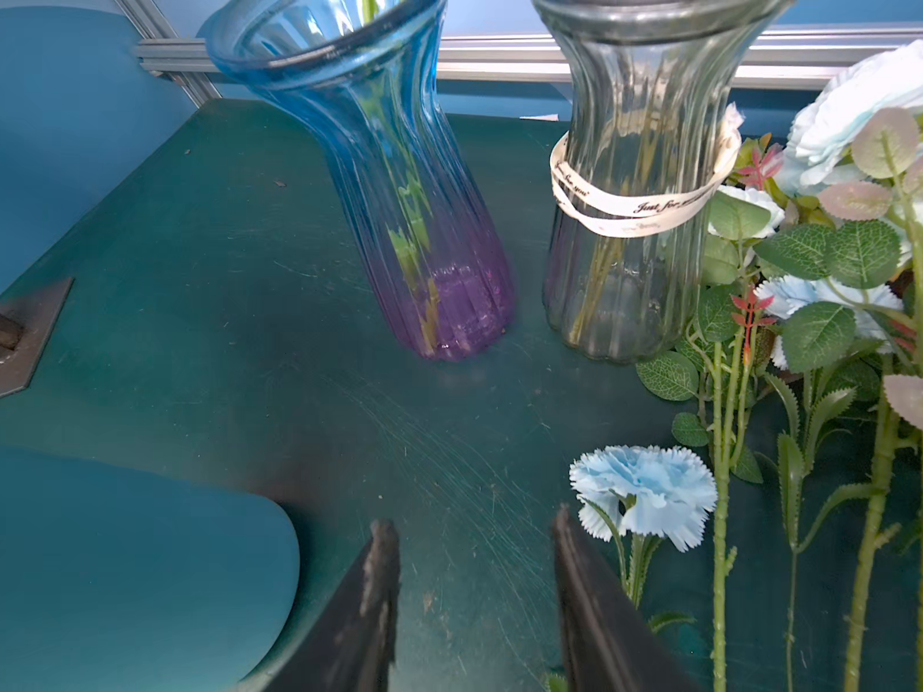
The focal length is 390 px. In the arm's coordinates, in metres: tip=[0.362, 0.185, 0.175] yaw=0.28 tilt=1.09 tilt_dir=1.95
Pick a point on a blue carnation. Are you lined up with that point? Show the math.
Blue carnation: pixel (665, 481)
Going straight down, the gripper lands at: (522, 592)
Offset right in the image ≈ 0.080 m
Offset up in the image ≈ 0.043 m
Image right, in the arm's axes = (cos(yaw), sin(yaw)) = (cos(0.28), sin(0.28)) = (0.961, 0.276)
Image up, in the arm's axes = (-sin(yaw), cos(yaw)) = (-0.276, 0.961)
Move = offset right · image right + offset up · image up = 0.080 · (0.961, 0.276) + 0.043 · (-0.276, 0.961) = (0.065, 0.063) m
New position = tip + move = (0.362, 0.185) + (0.065, 0.063) = (0.427, 0.248) m
Length of the move = √(0.065² + 0.063²) = 0.091 m
Lined up (within 0.02 m)? 0.091 ≥ 0.02, so no
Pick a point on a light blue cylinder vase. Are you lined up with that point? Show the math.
Light blue cylinder vase: pixel (96, 578)
Going straight down, the gripper lands at: (522, 592)
Offset right in the image ≈ -0.141 m
Offset up in the image ≈ -0.003 m
Image right, in the arm's axes = (cos(yaw), sin(yaw)) = (cos(0.28), sin(0.28)) = (0.961, 0.276)
Image up, in the arm's axes = (-sin(yaw), cos(yaw)) = (-0.276, 0.961)
Move = offset right · image right + offset up · image up = -0.141 · (0.961, 0.276) + (-0.003) · (-0.276, 0.961) = (-0.135, -0.042) m
New position = tip + move = (0.362, 0.185) + (-0.135, -0.042) = (0.227, 0.143) m
Length of the move = √((-0.135)² + (-0.042)²) = 0.141 m
Lined up (within 0.02 m)? 0.141 ≥ 0.02, so no
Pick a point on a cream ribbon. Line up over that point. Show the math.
Cream ribbon: pixel (649, 214)
Going straight down, the gripper lands at: (522, 592)
Offset right in the image ≈ 0.079 m
Offset up in the image ≈ 0.133 m
Image right, in the arm's axes = (cos(yaw), sin(yaw)) = (cos(0.28), sin(0.28)) = (0.961, 0.276)
Image up, in the arm's axes = (-sin(yaw), cos(yaw)) = (-0.276, 0.961)
Move = offset right · image right + offset up · image up = 0.079 · (0.961, 0.276) + 0.133 · (-0.276, 0.961) = (0.039, 0.150) m
New position = tip + move = (0.362, 0.185) + (0.039, 0.150) = (0.401, 0.335) m
Length of the move = √(0.039² + 0.150²) = 0.155 m
Already lined up (within 0.02 m)? 0.155 ≥ 0.02, so no
